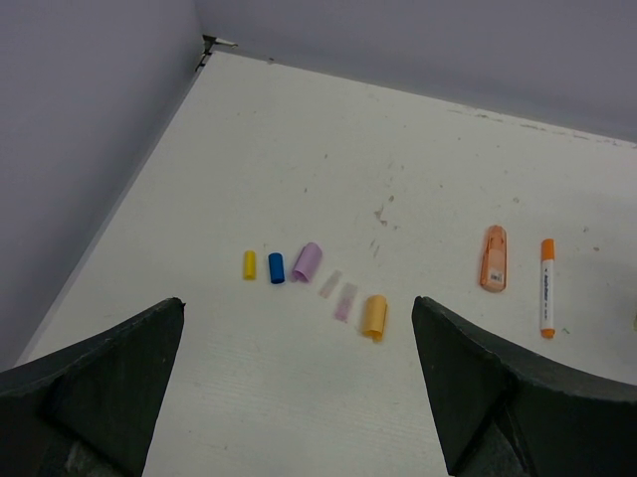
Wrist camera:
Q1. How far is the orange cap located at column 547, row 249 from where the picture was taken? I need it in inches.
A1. about 17.8 inches

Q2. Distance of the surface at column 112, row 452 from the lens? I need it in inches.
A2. about 3.7 inches

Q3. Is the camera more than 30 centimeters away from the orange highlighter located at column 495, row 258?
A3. yes

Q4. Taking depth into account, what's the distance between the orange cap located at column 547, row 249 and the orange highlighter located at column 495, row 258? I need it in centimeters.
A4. about 7.4 centimeters

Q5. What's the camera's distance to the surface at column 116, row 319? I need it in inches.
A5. about 15.1 inches

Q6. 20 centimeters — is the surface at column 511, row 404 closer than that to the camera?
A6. yes

